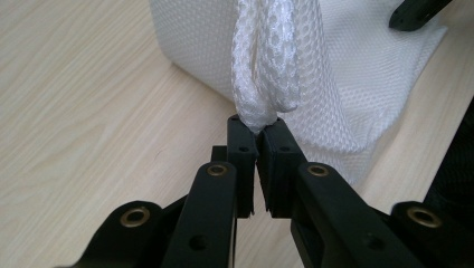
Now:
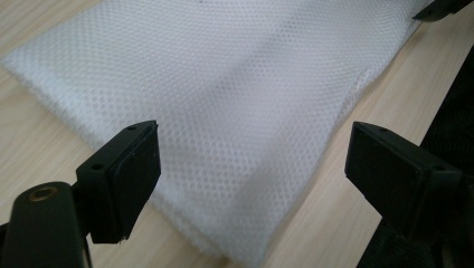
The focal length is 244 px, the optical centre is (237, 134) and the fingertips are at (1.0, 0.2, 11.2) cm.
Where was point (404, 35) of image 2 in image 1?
[412, 76]
